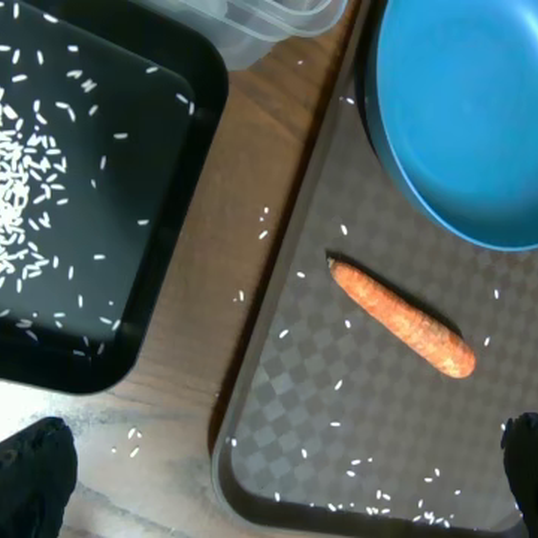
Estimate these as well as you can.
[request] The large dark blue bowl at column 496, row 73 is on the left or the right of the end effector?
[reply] Right.
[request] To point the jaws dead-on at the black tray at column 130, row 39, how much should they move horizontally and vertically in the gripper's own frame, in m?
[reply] 0.081m left, 0.069m up.
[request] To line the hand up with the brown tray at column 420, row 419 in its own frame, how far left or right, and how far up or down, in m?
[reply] 0.097m right, 0.178m down.
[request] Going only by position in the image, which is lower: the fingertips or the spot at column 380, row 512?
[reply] The spot at column 380, row 512.
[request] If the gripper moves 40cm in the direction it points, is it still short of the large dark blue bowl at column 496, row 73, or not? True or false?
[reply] False.
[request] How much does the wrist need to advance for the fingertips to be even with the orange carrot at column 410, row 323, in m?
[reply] Around 0.207m.
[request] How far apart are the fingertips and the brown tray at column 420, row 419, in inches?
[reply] Around 11.1in.
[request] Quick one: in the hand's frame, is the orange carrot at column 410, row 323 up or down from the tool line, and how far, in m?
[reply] 0.104m down.
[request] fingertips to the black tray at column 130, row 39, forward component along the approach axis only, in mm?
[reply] Around 210mm.
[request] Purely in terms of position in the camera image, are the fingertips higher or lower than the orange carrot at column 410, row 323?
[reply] Lower.
